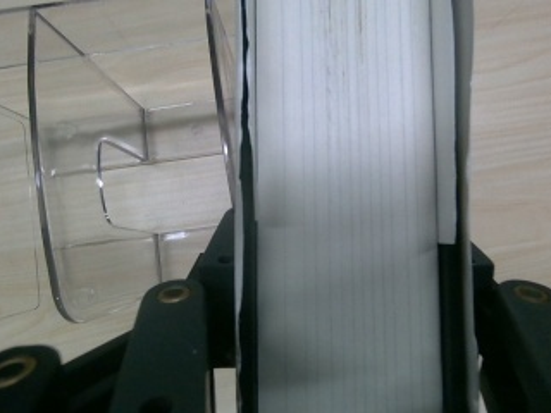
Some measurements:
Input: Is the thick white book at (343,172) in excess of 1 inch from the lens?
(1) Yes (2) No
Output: (1)
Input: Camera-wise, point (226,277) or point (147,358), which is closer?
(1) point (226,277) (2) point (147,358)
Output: (2)
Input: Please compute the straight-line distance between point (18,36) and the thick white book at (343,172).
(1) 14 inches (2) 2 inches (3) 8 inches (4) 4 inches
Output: (1)
